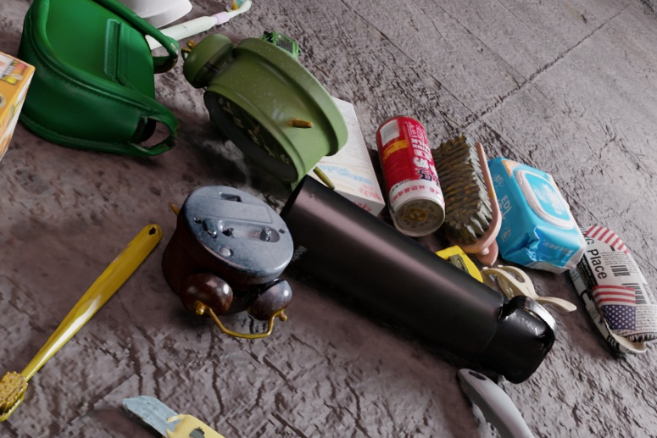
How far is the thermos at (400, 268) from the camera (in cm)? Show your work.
Edge pixels: (281, 210), (544, 359)
Actual span across the line of sight ≈ 24.5 cm
Span in the image = √((544 − 281)² + (359 − 210)²) = 302 px
Focal length ≈ 780 px
Depth = focal length × actual span ÷ span in the image = 780 × 24.5 ÷ 302 = 63.3 cm
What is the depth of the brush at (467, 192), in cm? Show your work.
Edge pixels: (463, 135), (483, 265)
Actual span across the line of sight ≈ 13.6 cm
Span in the image = √((483 − 463)² + (265 − 135)²) = 132 px
Depth = focal length × actual span ÷ span in the image = 780 × 13.6 ÷ 132 = 80.4 cm
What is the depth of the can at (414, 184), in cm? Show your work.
Edge pixels: (394, 117), (424, 236)
Actual span across the line of sight ≈ 12.2 cm
Span in the image = √((424 − 394)² + (236 − 117)²) = 123 px
Depth = focal length × actual span ÷ span in the image = 780 × 12.2 ÷ 123 = 77.4 cm
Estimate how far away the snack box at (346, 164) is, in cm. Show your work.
Edge pixels: (332, 97), (372, 214)
Actual span across the line of sight ≈ 11.8 cm
Span in the image = √((372 − 332)² + (214 − 97)²) = 124 px
Depth = focal length × actual span ÷ span in the image = 780 × 11.8 ÷ 124 = 74.2 cm
